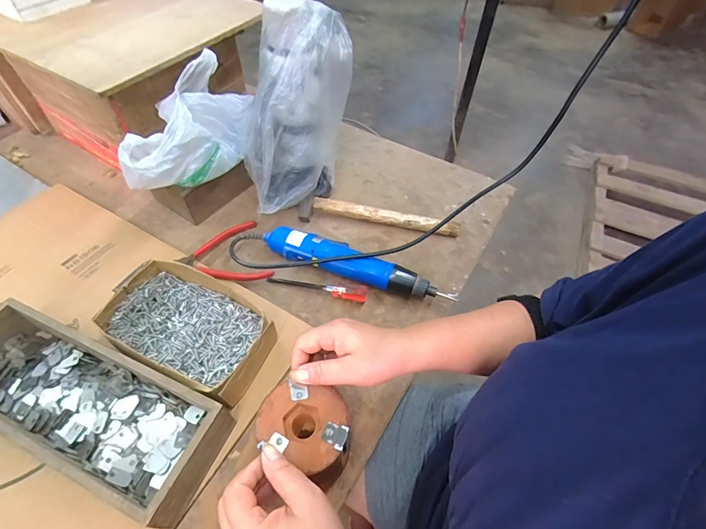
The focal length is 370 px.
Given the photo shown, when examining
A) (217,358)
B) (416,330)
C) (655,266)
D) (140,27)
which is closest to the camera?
(655,266)

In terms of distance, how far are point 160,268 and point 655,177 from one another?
195.6 cm

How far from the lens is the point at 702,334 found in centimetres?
16.4

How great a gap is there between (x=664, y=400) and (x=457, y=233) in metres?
0.425

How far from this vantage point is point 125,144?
42.9 centimetres

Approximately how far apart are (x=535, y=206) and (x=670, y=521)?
158.0cm

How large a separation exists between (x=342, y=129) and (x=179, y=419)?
1.899ft

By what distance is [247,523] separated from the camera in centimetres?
24.1

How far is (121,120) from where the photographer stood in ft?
1.653

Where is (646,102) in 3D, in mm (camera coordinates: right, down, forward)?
(1698, -935, 2132)

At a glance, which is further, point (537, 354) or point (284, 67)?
point (284, 67)

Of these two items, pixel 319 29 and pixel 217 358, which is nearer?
pixel 217 358

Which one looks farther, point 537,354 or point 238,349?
point 238,349

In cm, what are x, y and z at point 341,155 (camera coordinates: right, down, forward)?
(-2.2, -20.5, 69.2)

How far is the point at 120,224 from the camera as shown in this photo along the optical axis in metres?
0.545

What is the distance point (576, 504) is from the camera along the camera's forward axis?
15.6 centimetres

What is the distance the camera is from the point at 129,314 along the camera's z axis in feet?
1.413

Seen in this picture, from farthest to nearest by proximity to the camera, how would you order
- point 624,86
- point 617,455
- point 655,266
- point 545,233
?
point 624,86
point 545,233
point 655,266
point 617,455

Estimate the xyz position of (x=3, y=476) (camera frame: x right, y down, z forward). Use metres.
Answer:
(-0.335, 0.203, 0.354)

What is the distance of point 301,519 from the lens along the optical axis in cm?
24.4

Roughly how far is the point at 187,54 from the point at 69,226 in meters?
0.308

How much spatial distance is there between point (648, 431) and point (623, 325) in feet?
0.215

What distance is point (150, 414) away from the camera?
0.360 m
